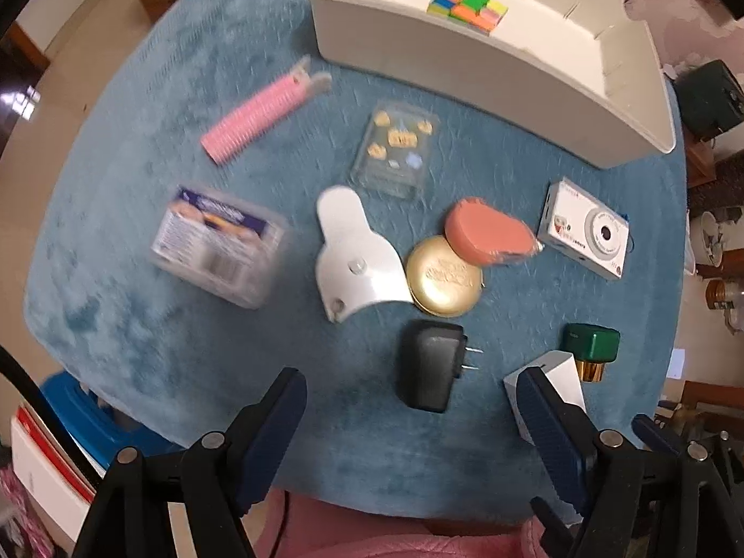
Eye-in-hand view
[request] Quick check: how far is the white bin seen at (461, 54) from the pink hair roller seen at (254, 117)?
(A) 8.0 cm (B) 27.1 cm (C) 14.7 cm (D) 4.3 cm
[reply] C
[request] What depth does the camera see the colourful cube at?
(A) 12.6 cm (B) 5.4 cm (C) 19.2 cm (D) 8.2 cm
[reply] C
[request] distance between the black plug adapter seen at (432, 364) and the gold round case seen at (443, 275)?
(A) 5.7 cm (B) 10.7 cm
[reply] A
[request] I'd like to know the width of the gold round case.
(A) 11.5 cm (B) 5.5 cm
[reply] B
